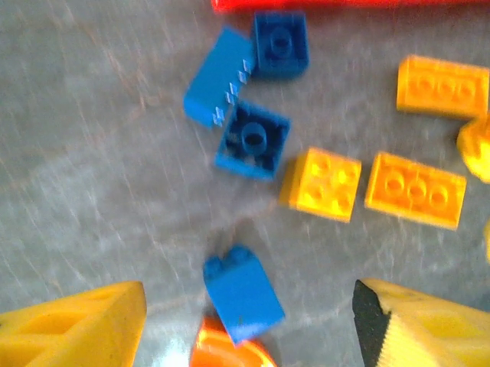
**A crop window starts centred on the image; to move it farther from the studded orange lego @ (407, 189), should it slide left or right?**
left

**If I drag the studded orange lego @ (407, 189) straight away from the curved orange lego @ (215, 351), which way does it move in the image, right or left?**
right

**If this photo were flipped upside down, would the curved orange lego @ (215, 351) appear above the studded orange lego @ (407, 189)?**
yes

